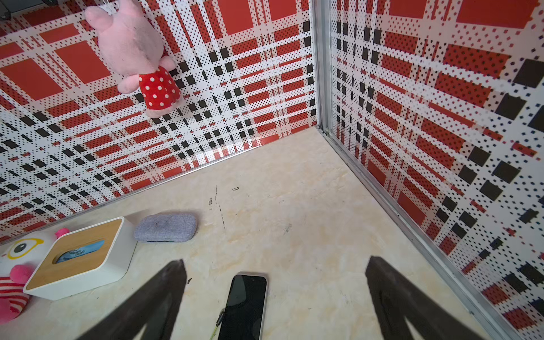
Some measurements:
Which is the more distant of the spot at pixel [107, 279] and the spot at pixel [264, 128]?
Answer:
The farther one is the spot at pixel [264, 128].
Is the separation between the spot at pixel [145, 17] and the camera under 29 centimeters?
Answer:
No.
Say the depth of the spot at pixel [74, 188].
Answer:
The camera is 61.0 centimeters from the spot at pixel [74, 188].
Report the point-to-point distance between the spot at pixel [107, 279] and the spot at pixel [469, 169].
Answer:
I get 69.1 centimeters.
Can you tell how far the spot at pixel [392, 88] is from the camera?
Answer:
That's 35.8 centimeters.
